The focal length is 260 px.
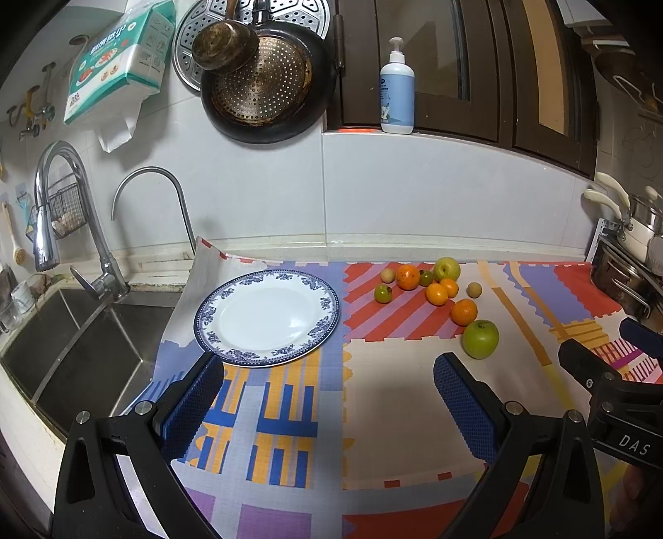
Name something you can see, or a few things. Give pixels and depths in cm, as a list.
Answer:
- cloth (394, 415): 23.0 cm
- plate (232, 355): 29.1 cm

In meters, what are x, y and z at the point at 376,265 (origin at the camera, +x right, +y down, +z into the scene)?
(0.088, -0.030, 0.466)

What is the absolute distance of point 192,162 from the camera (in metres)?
0.391

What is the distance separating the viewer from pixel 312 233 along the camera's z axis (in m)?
0.467

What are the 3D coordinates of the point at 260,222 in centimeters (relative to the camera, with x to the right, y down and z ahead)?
(-12.6, -11.3, 45.8)

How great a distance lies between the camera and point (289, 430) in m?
0.220

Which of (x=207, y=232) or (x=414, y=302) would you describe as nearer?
(x=414, y=302)

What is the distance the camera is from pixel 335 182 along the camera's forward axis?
16.23 inches

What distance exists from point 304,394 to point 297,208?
12.39 inches

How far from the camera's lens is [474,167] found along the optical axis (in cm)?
37.2

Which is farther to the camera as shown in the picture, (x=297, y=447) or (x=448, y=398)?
(x=297, y=447)

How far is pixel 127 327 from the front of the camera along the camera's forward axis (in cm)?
37.8

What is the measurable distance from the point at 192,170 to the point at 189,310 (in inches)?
10.32

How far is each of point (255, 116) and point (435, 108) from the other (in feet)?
1.092

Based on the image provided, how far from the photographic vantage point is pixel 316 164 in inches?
15.55

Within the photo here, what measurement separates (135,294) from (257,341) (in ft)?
1.225

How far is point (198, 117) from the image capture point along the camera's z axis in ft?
1.122

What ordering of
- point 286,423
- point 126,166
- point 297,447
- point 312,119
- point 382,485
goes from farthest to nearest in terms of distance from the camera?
point 126,166, point 312,119, point 286,423, point 297,447, point 382,485
